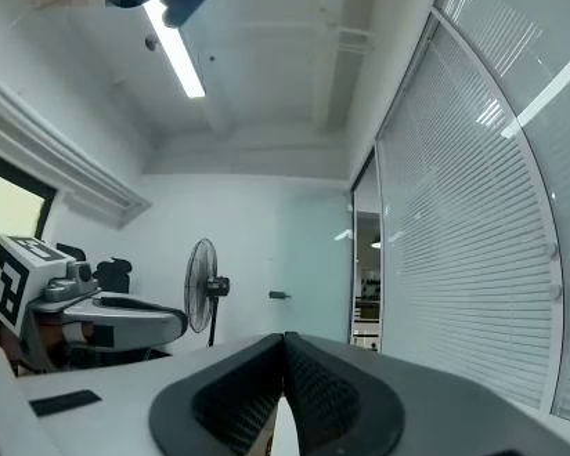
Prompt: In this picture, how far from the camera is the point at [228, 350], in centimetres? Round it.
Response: 9

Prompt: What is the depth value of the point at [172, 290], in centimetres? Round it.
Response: 236

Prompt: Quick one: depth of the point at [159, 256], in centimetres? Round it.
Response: 250

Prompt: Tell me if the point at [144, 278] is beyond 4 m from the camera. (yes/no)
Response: no

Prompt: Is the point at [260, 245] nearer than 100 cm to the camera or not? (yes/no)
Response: no

